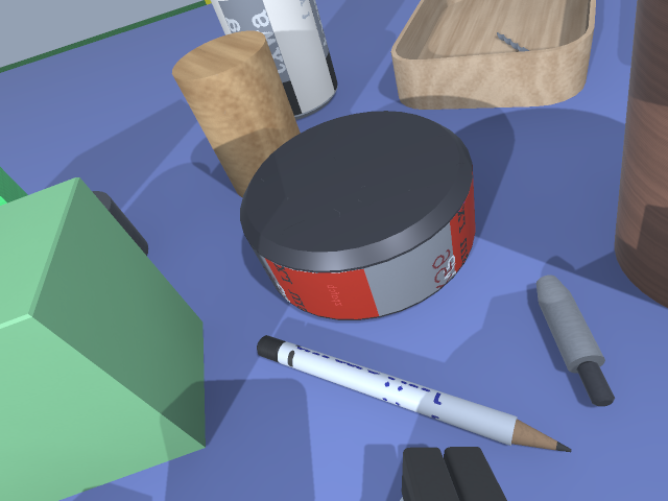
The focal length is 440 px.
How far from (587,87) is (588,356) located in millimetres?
152

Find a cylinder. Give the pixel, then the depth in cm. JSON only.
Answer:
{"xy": [237, 101], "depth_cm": 18.0}

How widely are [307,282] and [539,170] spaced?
0.11 meters

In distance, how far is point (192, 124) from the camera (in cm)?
29.7

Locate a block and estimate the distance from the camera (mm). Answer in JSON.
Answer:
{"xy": [89, 351], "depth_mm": 98}

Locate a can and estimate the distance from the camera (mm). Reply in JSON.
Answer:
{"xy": [362, 214], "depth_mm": 138}

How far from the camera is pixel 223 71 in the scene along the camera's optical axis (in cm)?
17.1

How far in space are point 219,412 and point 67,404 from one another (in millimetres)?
49

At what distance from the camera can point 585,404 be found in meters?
0.12

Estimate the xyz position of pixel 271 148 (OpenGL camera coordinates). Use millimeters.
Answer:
(-28, 46, -199)

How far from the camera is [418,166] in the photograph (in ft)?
0.48

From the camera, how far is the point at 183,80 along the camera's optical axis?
0.580 ft

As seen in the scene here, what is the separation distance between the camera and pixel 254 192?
0.16 metres

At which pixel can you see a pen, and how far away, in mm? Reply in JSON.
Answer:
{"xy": [408, 395], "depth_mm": 124}

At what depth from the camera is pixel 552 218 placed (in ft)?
0.53

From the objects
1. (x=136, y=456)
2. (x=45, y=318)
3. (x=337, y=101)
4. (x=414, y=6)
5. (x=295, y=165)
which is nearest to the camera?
(x=45, y=318)

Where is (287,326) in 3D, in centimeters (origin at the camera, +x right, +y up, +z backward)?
(-1.7, -2.8, -16.1)

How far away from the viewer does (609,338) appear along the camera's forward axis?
127 millimetres

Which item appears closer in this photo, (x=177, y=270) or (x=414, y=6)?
(x=177, y=270)

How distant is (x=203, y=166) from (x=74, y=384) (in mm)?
174

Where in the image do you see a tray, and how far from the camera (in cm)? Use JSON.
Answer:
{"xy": [498, 71], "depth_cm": 20.5}

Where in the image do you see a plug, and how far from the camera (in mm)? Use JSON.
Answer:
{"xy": [574, 338], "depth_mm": 120}

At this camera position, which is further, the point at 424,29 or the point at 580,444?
the point at 424,29
